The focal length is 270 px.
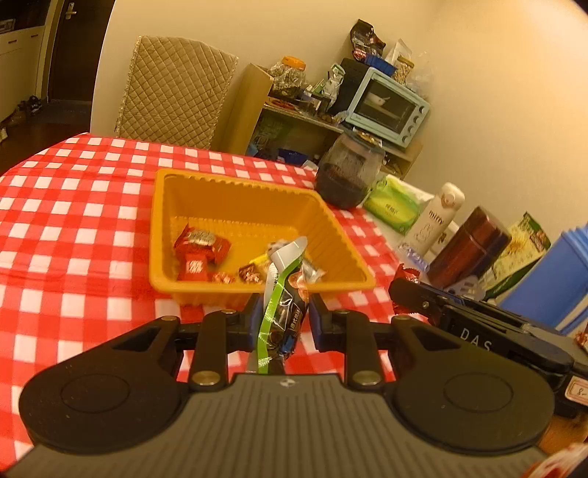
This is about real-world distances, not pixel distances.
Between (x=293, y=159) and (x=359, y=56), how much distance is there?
637 millimetres

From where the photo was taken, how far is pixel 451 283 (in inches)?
20.04

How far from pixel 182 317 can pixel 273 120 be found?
1.29 meters

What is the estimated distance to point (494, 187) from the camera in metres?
0.93

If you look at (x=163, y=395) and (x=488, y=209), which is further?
(x=488, y=209)

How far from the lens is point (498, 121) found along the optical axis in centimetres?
88.8

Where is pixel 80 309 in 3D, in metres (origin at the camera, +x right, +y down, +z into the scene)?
(-0.217, 0.082, 0.221)

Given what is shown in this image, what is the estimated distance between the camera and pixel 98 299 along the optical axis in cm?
24.0

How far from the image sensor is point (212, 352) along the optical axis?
0.07 m

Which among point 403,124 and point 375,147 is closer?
point 375,147

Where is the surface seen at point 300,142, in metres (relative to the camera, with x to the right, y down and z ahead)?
(0.077, -0.506, 1.492)

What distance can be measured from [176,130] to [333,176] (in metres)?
0.79

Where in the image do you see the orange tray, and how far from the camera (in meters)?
[257,191], 0.432 meters

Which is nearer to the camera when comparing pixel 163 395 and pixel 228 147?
pixel 163 395

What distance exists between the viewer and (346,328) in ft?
0.29

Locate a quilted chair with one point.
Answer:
(173,92)

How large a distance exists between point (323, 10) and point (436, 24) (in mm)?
738

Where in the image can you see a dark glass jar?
(347, 177)

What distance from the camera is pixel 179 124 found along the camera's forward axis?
1.02 meters

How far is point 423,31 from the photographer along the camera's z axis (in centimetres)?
118.4
